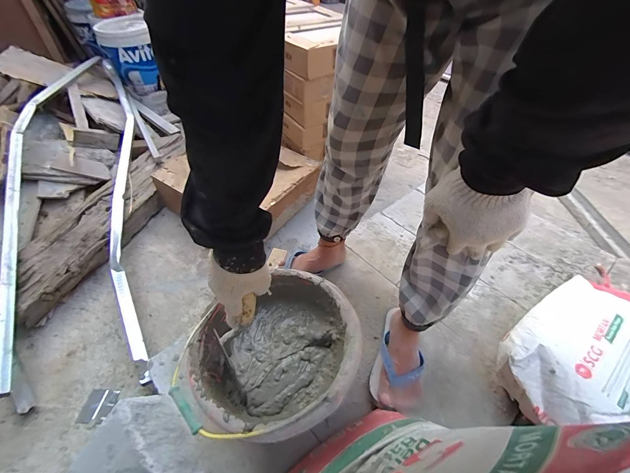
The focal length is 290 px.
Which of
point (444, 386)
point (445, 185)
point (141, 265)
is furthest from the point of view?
point (141, 265)

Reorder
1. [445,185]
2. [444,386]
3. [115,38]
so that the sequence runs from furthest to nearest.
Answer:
1. [115,38]
2. [444,386]
3. [445,185]

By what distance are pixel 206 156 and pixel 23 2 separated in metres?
2.690

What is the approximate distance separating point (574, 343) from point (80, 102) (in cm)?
199.0

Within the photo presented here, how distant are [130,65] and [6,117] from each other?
2.230 feet

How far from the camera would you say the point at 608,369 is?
524mm

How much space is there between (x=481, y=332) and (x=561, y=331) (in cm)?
16.7

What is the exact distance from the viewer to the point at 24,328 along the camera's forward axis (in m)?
0.790

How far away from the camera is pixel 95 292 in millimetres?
893

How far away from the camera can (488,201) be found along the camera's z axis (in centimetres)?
33.6

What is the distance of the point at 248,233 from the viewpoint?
0.344 meters

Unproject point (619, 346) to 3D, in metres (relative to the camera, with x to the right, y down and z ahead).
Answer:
(0.588, 0.212, 0.562)

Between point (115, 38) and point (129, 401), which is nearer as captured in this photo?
point (129, 401)

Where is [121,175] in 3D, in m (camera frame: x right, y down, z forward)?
(-0.729, -0.231, 1.095)

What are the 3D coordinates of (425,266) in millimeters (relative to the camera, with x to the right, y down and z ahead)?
(193, 52, 509)

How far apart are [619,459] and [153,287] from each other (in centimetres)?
101.6

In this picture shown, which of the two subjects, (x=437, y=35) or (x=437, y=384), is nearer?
(x=437, y=35)

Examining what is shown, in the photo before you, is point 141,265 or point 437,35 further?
point 141,265

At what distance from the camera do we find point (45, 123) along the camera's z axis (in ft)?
4.657

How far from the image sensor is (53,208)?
3.518ft

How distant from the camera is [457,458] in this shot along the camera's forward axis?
10.19 inches

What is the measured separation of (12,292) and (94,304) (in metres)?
0.180

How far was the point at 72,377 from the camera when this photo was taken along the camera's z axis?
0.736 m
